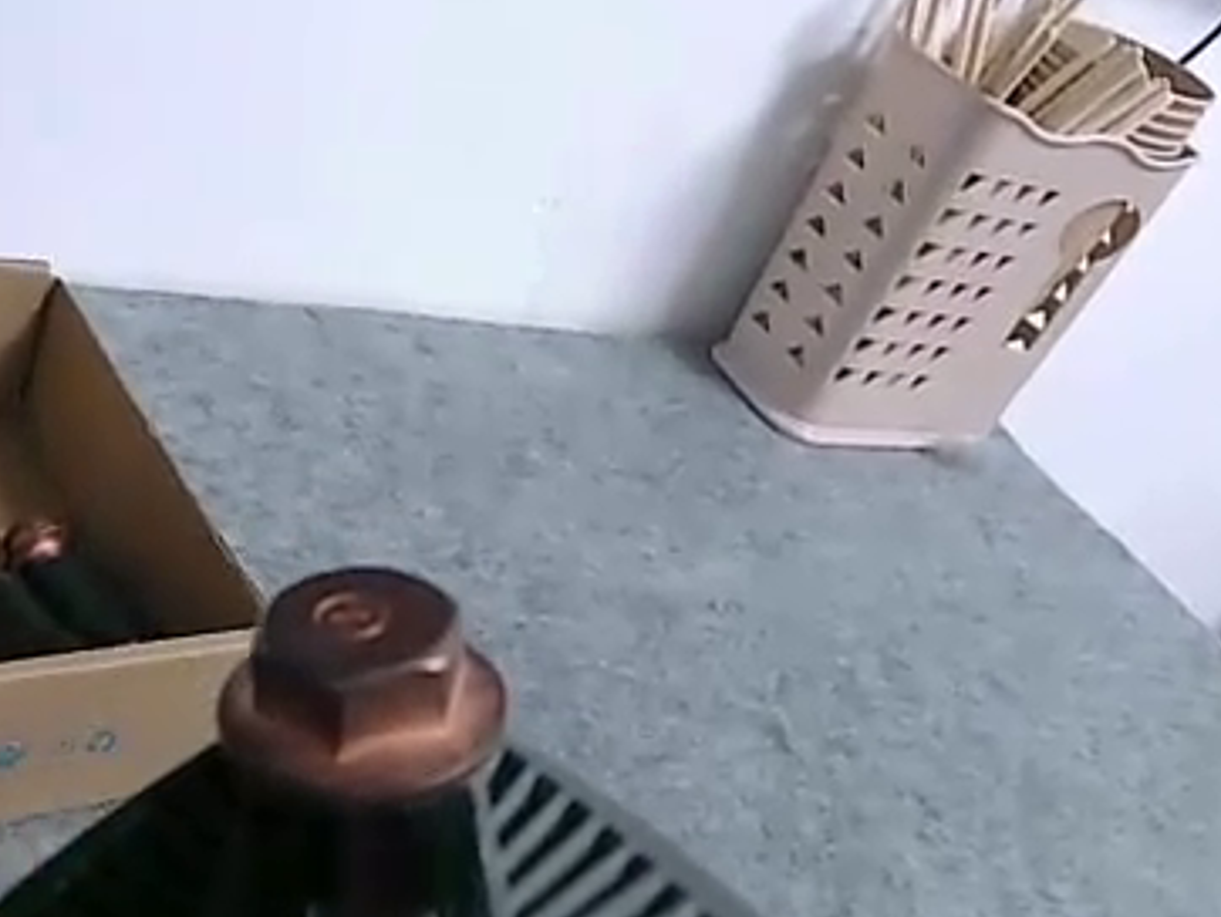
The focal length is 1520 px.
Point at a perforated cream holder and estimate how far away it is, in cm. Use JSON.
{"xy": [969, 237], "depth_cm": 58.4}
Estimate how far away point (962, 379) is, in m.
0.651
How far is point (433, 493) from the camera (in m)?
0.509
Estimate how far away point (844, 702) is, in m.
0.507
